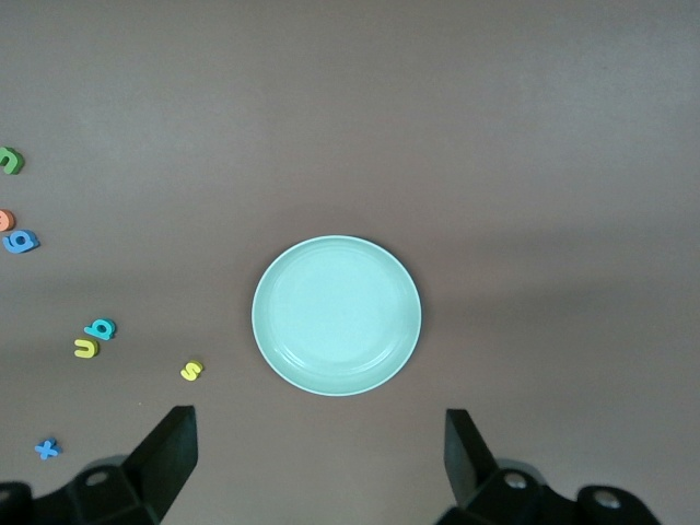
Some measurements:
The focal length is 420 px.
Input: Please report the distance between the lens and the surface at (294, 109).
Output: Somewhere near 46.7 cm.
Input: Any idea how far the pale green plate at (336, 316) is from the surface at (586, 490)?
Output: Approximately 42.3 cm.
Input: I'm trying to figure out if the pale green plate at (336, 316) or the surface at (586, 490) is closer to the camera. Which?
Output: The surface at (586, 490) is nearer.
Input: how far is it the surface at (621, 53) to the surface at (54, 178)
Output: That's roughly 64.9 cm.
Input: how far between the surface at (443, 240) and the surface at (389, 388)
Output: Straight line: 20.1 cm.
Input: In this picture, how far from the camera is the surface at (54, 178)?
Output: That's 48.4 cm.
